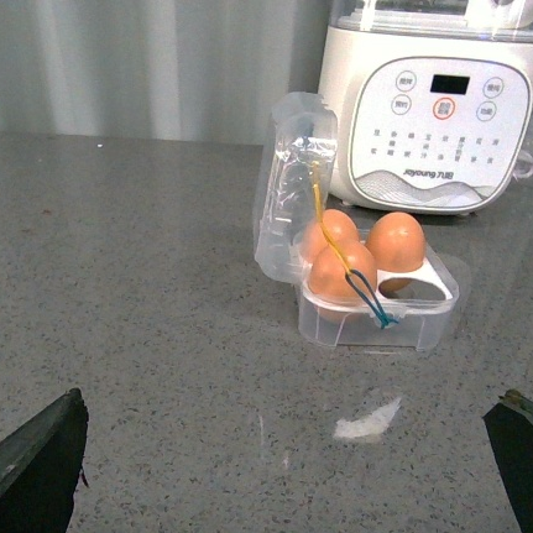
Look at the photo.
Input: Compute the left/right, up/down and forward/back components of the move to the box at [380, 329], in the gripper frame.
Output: 78mm right, then 99mm down, then 183mm forward.
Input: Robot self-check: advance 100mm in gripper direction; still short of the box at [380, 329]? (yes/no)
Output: Yes.
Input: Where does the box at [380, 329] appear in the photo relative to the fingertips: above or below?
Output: Above.
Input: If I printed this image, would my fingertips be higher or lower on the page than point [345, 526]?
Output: Higher.
